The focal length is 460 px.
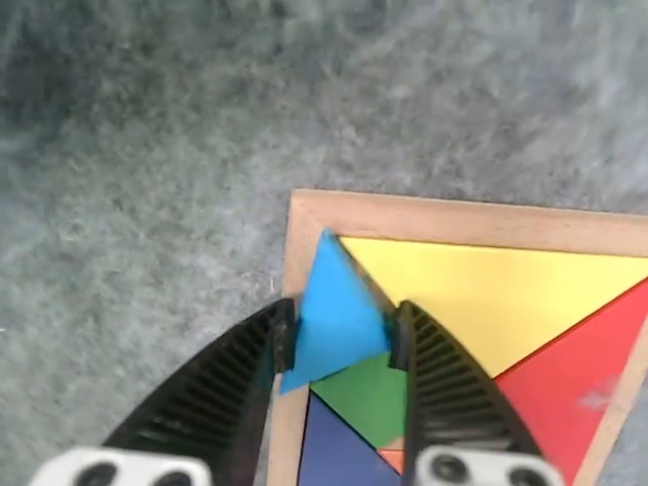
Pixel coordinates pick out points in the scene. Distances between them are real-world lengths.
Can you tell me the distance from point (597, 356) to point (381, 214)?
88 millimetres

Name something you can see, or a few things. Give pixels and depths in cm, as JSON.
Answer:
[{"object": "tray", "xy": [301, 217], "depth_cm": 12.0}]

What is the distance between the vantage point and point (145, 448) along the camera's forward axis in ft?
0.253

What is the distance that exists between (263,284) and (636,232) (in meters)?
0.108

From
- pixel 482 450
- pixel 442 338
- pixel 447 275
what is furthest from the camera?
pixel 447 275

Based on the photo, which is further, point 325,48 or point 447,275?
point 447,275

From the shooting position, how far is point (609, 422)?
15.8 cm

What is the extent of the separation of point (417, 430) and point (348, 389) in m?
0.059

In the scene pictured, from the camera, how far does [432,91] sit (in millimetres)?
118

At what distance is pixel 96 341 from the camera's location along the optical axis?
133 millimetres

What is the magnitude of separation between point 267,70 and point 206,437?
0.266ft

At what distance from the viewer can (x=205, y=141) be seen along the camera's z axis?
11.5 centimetres

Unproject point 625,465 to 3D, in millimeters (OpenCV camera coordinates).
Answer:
(125, 93, 187)

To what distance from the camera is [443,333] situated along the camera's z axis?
10.8 cm

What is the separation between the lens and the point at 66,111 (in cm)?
10.9

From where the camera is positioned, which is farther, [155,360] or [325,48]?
[155,360]

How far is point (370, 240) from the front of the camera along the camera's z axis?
4.93 inches

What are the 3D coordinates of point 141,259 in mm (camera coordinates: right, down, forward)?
(-48, 6, 125)
